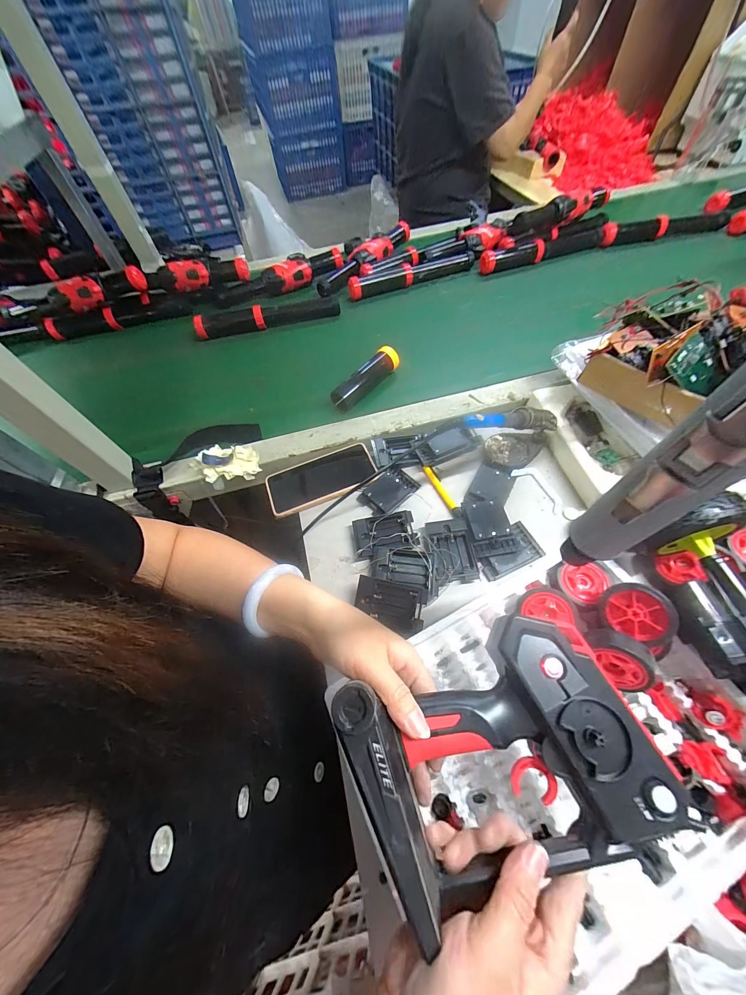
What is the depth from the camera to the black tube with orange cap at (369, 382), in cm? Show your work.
Opposite edges: (335, 407), (396, 351)
Physical size across the line of sight ≈ 14.5 cm
Size in the image = √((396 − 335)² + (407 − 351)²) = 83 px
Focal length ≈ 320 px
Distance from the camera = focal length × physical size / size in the image = 320 × 14.5 / 83 = 55.9 cm
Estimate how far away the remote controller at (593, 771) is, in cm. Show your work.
Opposite edges: (369, 944), (681, 782)
Physical size across the line of sight ≈ 24.0 cm
Size in the image = √((681 − 369)² + (944 − 782)²) = 352 px
Distance from the camera = focal length × physical size / size in the image = 320 × 24.0 / 352 = 21.8 cm
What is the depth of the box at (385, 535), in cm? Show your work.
Opposite edges: (353, 550), (417, 534)
Physical size across the line of sight ≈ 8.9 cm
Size in the image = √((417 − 353)² + (550 − 534)²) = 66 px
Distance from the camera = focal length × physical size / size in the image = 320 × 8.9 / 66 = 43.2 cm
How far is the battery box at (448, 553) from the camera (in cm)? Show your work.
Opposite edges: (443, 520), (460, 583)
Physical size across the line of sight ≈ 8.3 cm
Size in the image = √((460 − 443)² + (583 − 520)²) = 65 px
Distance from the camera = focal length × physical size / size in the image = 320 × 8.3 / 65 = 40.9 cm
